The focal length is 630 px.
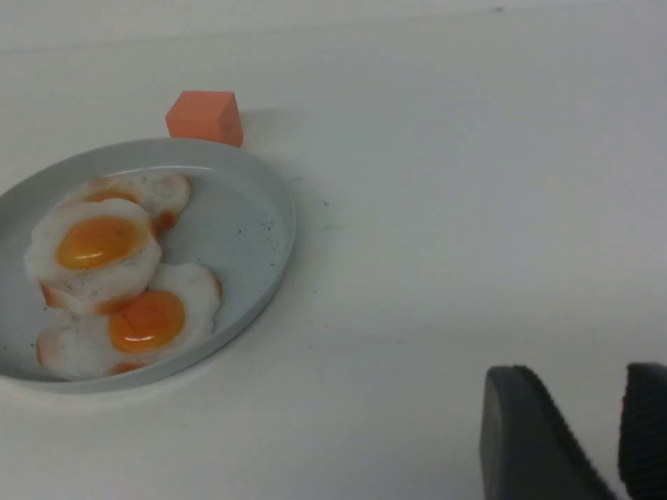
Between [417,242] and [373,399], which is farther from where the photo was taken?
[417,242]

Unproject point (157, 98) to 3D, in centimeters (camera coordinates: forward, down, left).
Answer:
(48.0, -11.5, 13.4)

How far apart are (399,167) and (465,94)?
9.6cm

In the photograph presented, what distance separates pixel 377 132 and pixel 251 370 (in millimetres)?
199

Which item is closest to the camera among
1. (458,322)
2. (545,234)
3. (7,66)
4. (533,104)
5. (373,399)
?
(373,399)

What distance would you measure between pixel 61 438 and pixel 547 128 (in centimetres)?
32.9

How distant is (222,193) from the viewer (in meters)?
0.381

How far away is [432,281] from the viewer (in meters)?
0.318

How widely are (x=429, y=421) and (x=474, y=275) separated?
8.8 cm

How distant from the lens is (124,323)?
0.981 ft

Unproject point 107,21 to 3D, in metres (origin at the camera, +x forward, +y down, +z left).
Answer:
(0.546, -0.197, 0.194)

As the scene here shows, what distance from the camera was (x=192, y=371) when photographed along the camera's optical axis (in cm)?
29.0

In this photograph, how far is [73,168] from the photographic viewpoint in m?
0.391

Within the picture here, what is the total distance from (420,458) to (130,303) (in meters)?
0.155

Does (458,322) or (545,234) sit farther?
(545,234)

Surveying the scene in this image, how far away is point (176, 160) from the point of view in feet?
1.301

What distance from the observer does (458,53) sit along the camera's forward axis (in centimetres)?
49.1

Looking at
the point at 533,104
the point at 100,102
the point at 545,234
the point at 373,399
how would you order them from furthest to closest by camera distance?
the point at 100,102 > the point at 533,104 > the point at 545,234 > the point at 373,399

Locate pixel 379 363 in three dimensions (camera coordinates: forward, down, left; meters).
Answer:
(0.284, 0.051, -0.021)

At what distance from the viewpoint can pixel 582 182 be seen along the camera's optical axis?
36.4 cm

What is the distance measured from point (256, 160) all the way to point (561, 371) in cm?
20.8

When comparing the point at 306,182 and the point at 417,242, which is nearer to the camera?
the point at 417,242

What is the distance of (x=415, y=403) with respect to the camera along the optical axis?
0.268 metres
